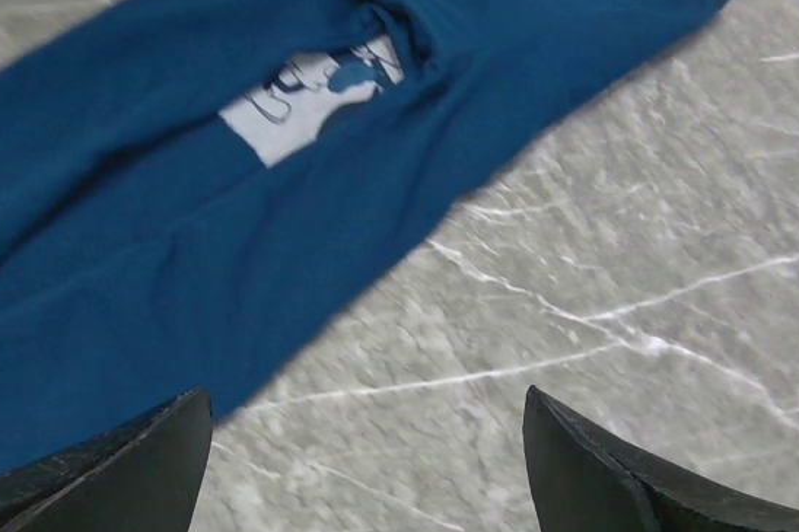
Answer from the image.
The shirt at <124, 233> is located 9 inches from the end effector's fingertips.
